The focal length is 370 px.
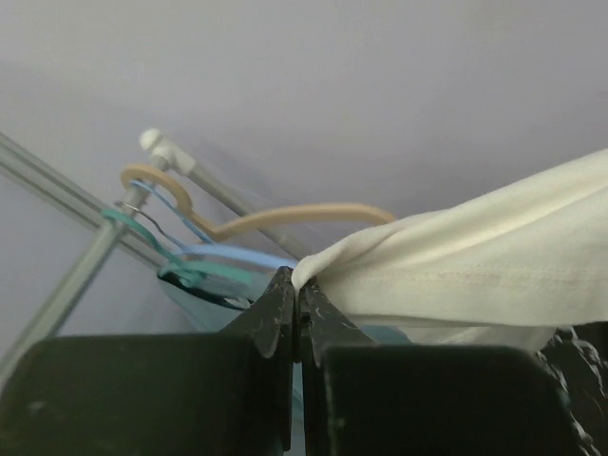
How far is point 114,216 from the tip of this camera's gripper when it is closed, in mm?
243

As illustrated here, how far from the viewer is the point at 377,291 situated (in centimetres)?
15.6

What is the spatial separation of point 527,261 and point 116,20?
44.5cm

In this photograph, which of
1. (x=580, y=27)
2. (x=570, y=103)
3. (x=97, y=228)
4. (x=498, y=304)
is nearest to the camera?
(x=498, y=304)

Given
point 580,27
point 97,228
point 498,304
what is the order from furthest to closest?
point 97,228 → point 580,27 → point 498,304

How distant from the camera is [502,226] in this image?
14.2cm

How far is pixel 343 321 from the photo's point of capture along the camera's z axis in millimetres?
92

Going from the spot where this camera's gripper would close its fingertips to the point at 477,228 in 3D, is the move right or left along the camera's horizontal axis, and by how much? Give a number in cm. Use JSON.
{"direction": "right", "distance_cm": 6.9}

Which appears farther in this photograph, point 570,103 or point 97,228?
point 97,228

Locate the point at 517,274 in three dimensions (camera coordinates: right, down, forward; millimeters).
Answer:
(84, 17, 145)

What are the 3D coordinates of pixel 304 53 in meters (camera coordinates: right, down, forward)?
(-0.001, -0.196, 0.405)

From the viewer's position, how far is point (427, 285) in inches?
6.04

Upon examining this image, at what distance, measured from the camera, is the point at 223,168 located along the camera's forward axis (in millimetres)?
500

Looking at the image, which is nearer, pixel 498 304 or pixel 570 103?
pixel 498 304

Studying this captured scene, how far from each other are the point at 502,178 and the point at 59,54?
56.5cm

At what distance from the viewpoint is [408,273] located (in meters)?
0.154

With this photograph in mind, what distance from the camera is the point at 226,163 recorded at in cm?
49.5

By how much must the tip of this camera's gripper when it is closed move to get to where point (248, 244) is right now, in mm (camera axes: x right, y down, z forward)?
(-88, 1, 435)

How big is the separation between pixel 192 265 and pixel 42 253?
0.269 meters

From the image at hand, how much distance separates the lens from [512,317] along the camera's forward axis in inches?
5.94

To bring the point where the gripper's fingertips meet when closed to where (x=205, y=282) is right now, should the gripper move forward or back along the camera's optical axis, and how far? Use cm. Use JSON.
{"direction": "forward", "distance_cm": 25.2}

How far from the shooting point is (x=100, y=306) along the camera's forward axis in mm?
491

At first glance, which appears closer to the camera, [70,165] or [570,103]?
[570,103]

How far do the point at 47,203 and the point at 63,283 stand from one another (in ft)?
0.984

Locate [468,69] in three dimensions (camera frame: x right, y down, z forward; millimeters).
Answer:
(184, -182, 414)

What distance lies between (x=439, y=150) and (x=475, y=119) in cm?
5.5

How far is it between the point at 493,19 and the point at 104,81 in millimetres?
437
